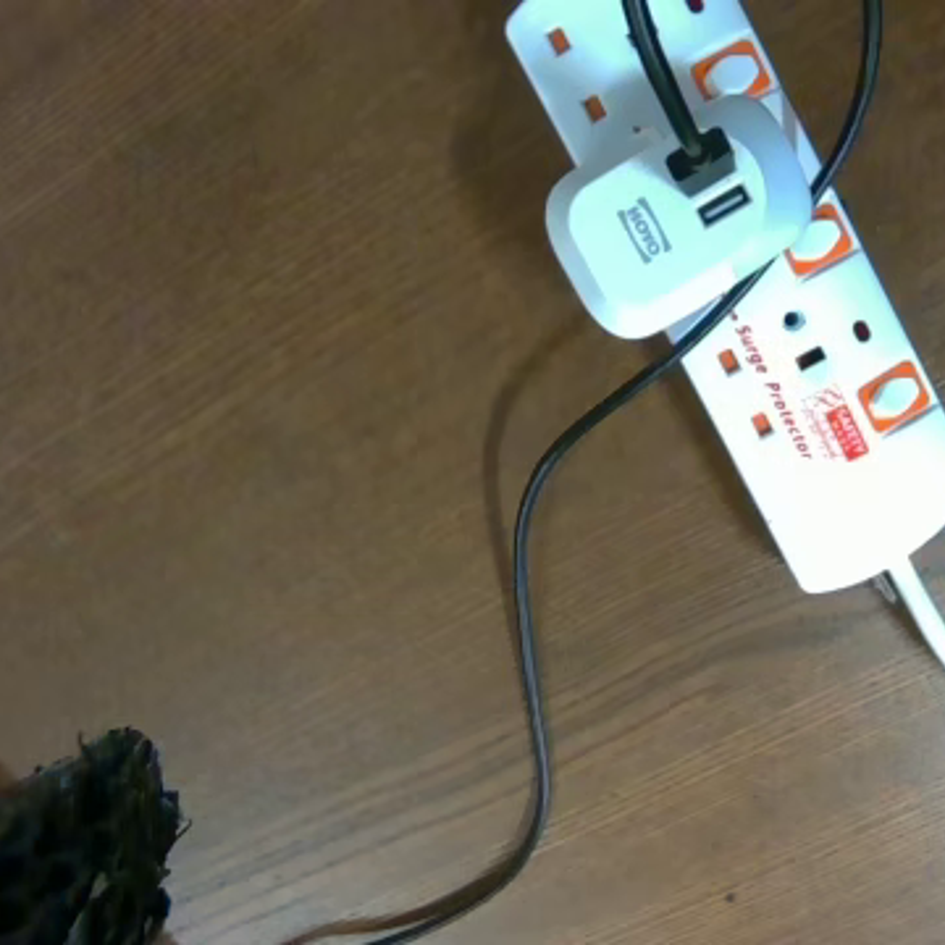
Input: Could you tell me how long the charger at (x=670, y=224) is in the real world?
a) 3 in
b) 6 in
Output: a
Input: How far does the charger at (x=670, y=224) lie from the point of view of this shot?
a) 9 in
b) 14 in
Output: a
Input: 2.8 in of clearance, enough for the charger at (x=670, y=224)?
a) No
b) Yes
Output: b
